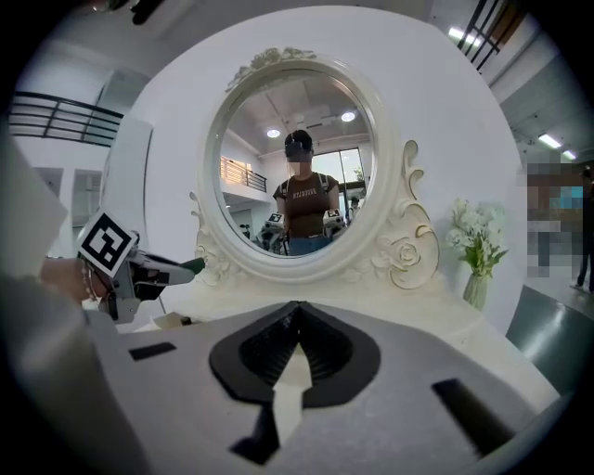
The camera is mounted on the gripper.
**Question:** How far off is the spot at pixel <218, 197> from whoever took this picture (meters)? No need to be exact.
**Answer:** 0.39

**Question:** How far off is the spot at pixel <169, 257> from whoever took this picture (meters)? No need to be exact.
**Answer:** 0.55

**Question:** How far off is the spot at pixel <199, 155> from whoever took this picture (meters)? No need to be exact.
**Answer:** 0.36

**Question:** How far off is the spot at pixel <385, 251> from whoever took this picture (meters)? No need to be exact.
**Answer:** 0.25

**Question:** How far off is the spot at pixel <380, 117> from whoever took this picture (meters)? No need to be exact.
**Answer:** 0.22

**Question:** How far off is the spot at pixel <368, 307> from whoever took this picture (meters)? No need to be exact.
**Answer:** 0.25

